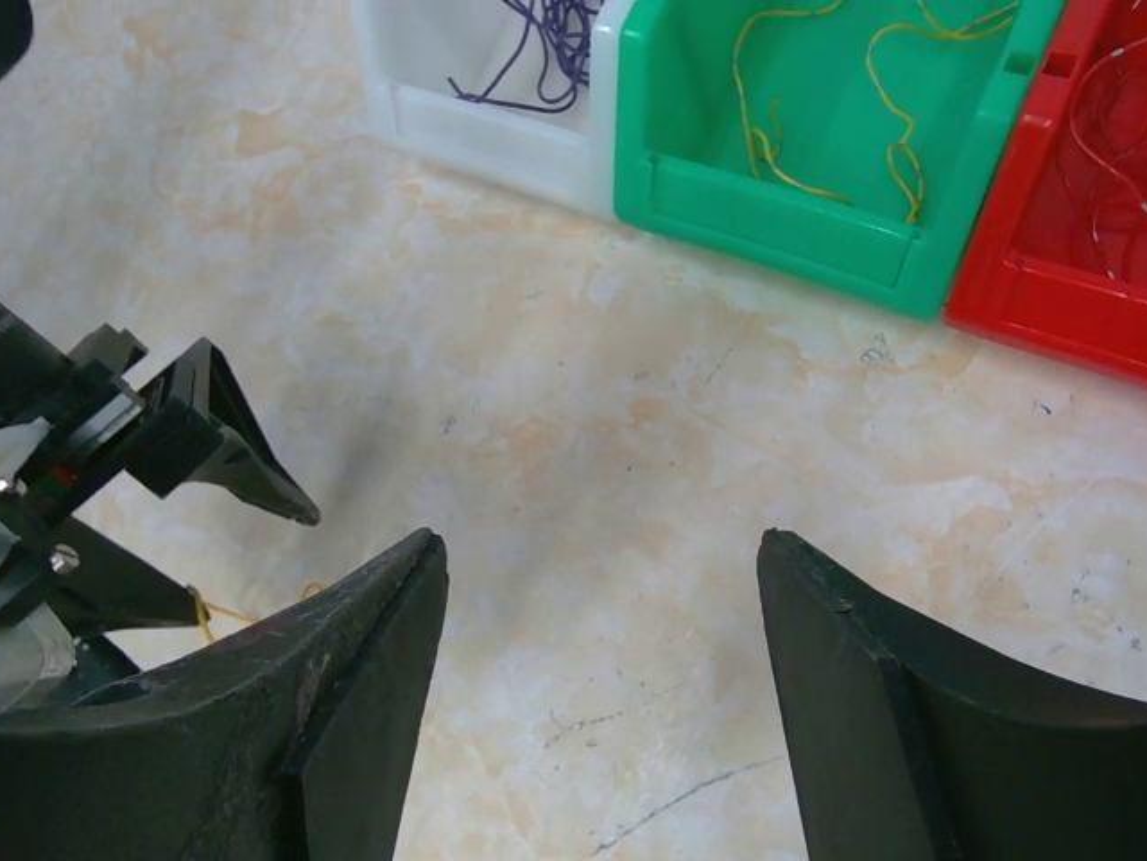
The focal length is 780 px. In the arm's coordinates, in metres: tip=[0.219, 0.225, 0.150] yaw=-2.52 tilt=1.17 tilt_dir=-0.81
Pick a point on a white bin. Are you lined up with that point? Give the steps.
White bin: at (432, 40)
Where the gripper would land if lowered vertically: (727, 595)
Error right in the picture ≈ -0.107 m
Error up in the picture ≈ 0.223 m
Picture right, in the arm's axes = (cos(yaw), sin(yaw)) = (cos(-2.52), sin(-2.52)) = (-0.813, -0.582)
Picture up, in the arm's axes = (-sin(yaw), cos(yaw)) = (0.582, -0.813)
Move = error right × picture right + error up × picture up = -0.107 × (-0.813, -0.582) + 0.223 × (0.582, -0.813) = (0.217, -0.119) m
New position = tip + move = (0.219, 0.225) + (0.217, -0.119) = (0.436, 0.106) m
Length of the move = √(0.217² + (-0.119)²) = 0.247 m
Lined up (within 0.02 m)? 0.247 ≥ 0.02, so no
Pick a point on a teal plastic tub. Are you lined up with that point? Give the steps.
Teal plastic tub: at (690, 196)
Where the gripper would land if lowered vertically: (727, 595)
Error right in the picture ≈ -0.001 m
Error up in the picture ≈ 0.131 m
Picture right, in the arm's axes = (cos(yaw), sin(yaw)) = (cos(-2.52), sin(-2.52)) = (-0.813, -0.582)
Picture up, in the arm's axes = (-sin(yaw), cos(yaw)) = (0.582, -0.813)
Move = error right × picture right + error up × picture up = -0.001 × (-0.813, -0.582) + 0.131 × (0.582, -0.813) = (0.077, -0.106) m
New position = tip + move = (0.219, 0.225) + (0.077, -0.106) = (0.296, 0.119) m
Length of the move = √(0.077² + (-0.106)²) = 0.131 m
Lined up (within 0.02 m)? 0.131 ≥ 0.02, so no
